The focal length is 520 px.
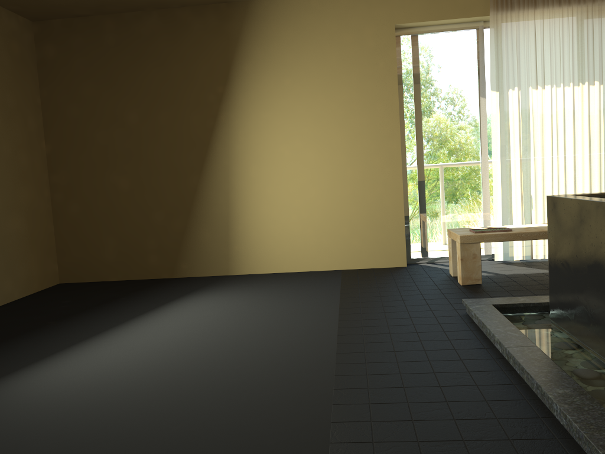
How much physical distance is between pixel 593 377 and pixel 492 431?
68 cm

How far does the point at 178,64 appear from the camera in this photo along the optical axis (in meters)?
5.15

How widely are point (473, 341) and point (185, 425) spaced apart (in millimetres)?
1578

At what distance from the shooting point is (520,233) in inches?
161

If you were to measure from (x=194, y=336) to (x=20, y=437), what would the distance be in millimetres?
1291

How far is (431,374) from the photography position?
2.41m

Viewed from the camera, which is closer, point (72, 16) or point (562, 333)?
point (562, 333)

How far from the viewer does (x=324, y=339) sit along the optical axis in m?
3.03

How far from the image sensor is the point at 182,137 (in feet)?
17.1

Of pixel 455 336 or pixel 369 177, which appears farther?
pixel 369 177

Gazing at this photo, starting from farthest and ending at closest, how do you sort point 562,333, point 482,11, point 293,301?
point 482,11 → point 293,301 → point 562,333

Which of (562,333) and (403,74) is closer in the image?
(562,333)

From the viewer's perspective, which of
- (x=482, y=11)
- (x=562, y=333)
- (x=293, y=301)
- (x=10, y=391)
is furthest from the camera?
(x=482, y=11)

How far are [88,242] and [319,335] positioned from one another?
327 centimetres

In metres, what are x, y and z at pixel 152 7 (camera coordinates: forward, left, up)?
(5.07, 1.45, 2.04)

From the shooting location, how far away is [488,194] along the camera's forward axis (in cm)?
516

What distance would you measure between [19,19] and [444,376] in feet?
16.5

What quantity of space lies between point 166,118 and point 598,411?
14.7 feet

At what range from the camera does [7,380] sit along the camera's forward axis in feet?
8.80

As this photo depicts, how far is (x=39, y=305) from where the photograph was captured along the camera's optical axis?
4.45 meters

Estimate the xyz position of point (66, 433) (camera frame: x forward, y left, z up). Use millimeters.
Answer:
(2057, 927, -842)

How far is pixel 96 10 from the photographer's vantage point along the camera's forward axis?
5.05 m

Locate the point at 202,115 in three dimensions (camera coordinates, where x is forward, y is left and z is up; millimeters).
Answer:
(5172, 983, 1021)
